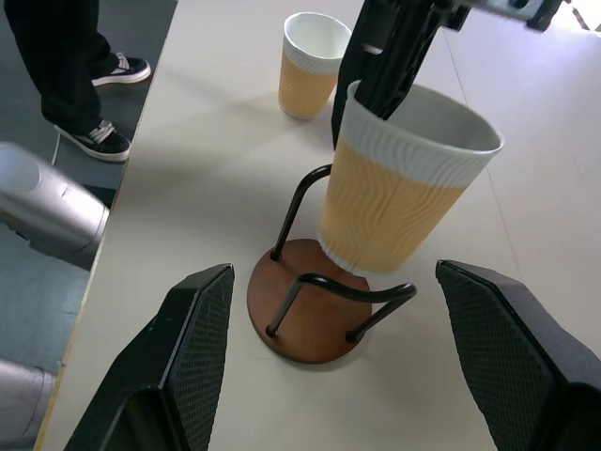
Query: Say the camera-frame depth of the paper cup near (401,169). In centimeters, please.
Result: Approx. 15.8 cm.
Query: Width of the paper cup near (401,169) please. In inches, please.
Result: Approx. 2.4 in.
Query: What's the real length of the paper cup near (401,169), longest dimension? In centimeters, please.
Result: Approx. 10.0 cm.
